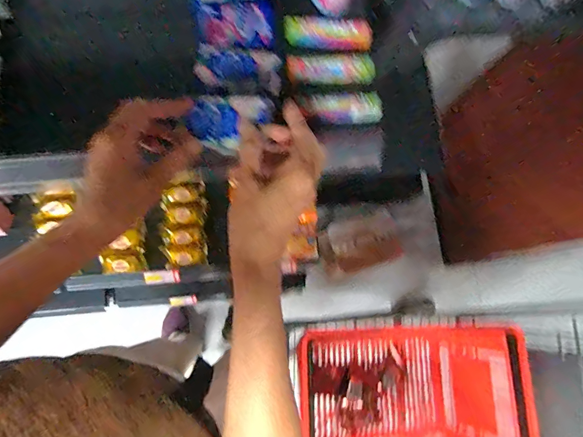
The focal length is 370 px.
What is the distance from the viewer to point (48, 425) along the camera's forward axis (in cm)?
25.4

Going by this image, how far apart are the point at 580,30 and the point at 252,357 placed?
1170 mm

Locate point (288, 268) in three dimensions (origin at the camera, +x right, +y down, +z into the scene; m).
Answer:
(-0.009, 0.140, 1.042)

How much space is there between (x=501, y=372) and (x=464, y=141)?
0.739 meters

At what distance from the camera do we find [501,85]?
114.1cm

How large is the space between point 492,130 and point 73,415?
130.0 cm

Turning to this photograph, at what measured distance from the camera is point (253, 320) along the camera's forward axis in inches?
12.66

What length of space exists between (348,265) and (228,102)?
1.076 metres

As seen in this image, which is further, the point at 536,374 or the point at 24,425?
the point at 536,374

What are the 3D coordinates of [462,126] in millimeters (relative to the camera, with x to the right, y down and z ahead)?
(568, -307, 1246)

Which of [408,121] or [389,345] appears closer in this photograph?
[389,345]

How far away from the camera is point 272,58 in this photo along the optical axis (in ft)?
1.437

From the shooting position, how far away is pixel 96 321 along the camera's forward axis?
130.3cm

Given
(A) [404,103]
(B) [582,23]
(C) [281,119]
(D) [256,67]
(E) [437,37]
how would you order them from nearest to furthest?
1. (C) [281,119]
2. (D) [256,67]
3. (E) [437,37]
4. (B) [582,23]
5. (A) [404,103]

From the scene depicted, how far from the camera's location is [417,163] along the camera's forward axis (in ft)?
4.416

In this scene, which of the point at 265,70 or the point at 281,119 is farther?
the point at 265,70

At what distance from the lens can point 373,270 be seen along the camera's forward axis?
1.358m

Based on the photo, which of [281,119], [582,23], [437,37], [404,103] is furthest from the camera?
[404,103]

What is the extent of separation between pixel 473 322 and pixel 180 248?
769 millimetres

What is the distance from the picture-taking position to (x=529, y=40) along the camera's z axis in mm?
1041

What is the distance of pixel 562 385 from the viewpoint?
928 mm

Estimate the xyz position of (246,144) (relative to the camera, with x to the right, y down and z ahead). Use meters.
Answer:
(-0.044, -0.073, 0.364)

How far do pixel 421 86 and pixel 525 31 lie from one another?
0.307 meters
